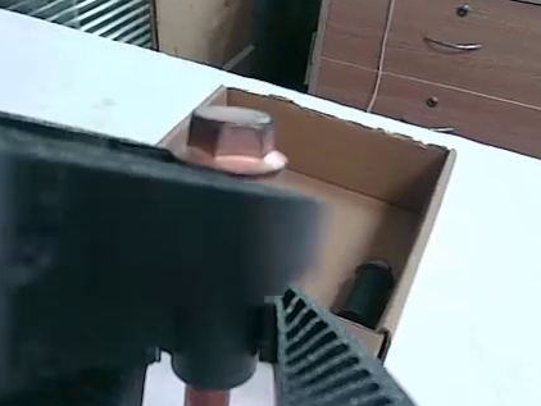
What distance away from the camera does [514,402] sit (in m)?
0.28

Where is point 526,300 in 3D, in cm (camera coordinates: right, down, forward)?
(14.1, 5.4, 33.1)

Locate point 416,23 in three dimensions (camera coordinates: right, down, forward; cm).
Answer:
(25.7, -31.8, 104.6)

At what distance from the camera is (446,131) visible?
1.14m

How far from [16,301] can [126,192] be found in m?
0.02

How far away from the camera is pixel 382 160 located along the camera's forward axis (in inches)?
14.36

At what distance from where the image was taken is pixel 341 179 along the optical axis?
0.39 m

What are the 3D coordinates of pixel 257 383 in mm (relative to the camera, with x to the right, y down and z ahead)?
(-6, 85, 271)

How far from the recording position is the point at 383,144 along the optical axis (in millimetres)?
358

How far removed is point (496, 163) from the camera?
0.42m

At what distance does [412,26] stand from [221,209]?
1.04m

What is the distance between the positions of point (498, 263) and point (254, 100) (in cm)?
17.9

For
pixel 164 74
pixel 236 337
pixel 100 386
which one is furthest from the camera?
pixel 164 74

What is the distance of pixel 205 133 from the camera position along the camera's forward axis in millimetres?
108

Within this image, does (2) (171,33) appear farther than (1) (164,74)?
Yes

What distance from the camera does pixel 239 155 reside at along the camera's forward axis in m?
0.11

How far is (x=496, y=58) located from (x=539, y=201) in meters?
0.72

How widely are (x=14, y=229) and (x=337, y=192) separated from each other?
320 mm

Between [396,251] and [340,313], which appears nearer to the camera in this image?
[340,313]

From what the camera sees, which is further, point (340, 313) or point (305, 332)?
point (340, 313)

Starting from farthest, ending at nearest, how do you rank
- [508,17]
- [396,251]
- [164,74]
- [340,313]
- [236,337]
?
[508,17] → [164,74] → [396,251] → [340,313] → [236,337]

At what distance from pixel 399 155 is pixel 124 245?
289 millimetres

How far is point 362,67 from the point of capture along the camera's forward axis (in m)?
1.12
